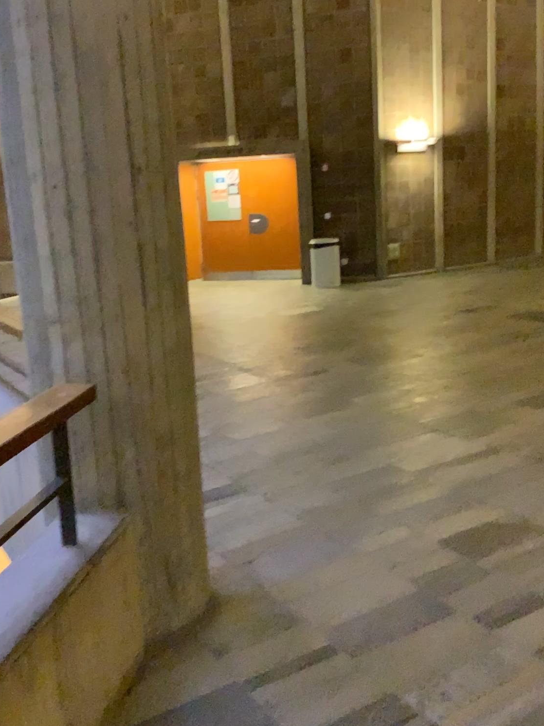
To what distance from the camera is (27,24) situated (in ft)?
7.17

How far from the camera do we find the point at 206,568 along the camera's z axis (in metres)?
3.04

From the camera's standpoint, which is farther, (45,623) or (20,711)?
(45,623)

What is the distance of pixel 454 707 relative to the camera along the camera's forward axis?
7.20 ft

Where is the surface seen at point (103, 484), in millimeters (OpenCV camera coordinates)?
(-526, 380, 2469)

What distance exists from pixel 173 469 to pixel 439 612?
3.40ft

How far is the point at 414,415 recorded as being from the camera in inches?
194

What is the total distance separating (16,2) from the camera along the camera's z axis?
2183 mm

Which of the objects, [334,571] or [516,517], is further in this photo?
[516,517]

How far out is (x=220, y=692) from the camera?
2330mm

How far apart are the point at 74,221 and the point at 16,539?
93 cm

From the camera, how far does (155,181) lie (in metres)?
2.34

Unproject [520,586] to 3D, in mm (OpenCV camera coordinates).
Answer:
(896, 806, 2807)

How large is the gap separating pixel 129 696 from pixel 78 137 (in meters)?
1.64

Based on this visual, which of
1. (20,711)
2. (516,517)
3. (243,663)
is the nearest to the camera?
(20,711)

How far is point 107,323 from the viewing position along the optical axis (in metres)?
2.36

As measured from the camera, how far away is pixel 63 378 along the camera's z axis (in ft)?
7.80

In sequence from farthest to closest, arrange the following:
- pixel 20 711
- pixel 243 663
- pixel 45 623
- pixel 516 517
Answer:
pixel 516 517, pixel 243 663, pixel 45 623, pixel 20 711

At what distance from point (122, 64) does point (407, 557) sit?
2.09 metres

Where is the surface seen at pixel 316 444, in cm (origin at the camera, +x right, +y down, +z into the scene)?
(25, 47, 450)

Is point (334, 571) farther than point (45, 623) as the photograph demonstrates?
Yes

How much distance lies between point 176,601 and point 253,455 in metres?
1.78

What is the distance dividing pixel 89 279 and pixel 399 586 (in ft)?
5.15
